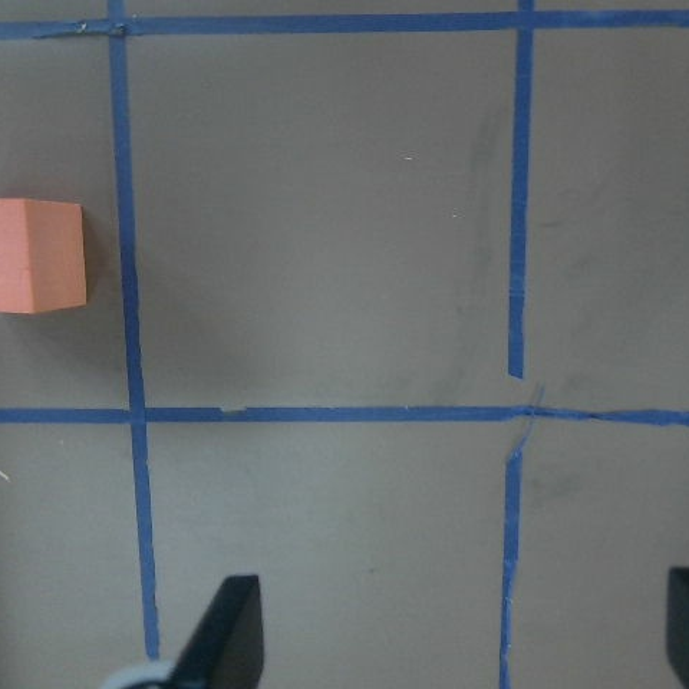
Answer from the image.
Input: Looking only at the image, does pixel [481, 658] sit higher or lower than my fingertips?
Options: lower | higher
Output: lower
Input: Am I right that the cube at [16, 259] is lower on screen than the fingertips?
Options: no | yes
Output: no
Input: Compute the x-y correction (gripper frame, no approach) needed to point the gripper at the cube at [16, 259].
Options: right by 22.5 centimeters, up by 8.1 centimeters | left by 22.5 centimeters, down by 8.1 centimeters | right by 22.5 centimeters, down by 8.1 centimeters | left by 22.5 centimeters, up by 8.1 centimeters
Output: left by 22.5 centimeters, up by 8.1 centimeters
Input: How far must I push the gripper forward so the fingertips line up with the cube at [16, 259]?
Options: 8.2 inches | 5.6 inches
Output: 8.2 inches
